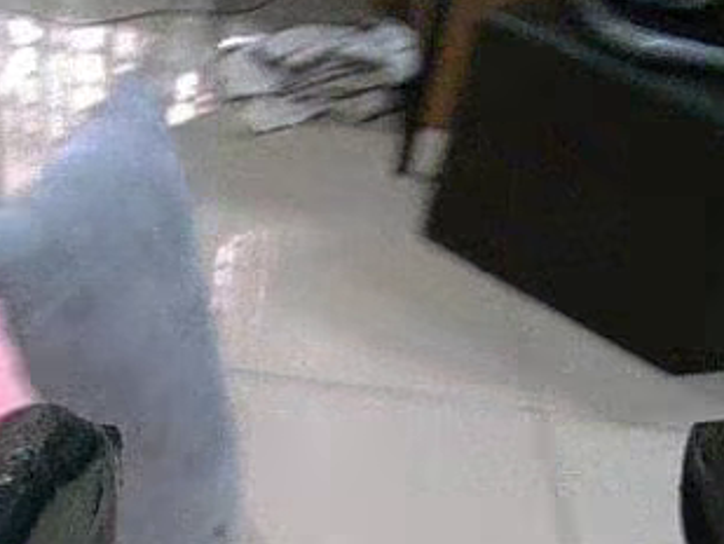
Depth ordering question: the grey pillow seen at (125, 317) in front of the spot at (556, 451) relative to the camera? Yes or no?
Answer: yes
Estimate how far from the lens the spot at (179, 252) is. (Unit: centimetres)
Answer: roughly 60.0 centimetres
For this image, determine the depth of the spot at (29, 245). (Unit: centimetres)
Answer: roughly 48.5 centimetres
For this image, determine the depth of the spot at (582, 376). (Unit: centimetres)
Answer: roughly 104.2 centimetres
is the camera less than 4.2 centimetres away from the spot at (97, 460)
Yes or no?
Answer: no
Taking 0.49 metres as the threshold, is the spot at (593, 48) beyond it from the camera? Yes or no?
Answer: yes
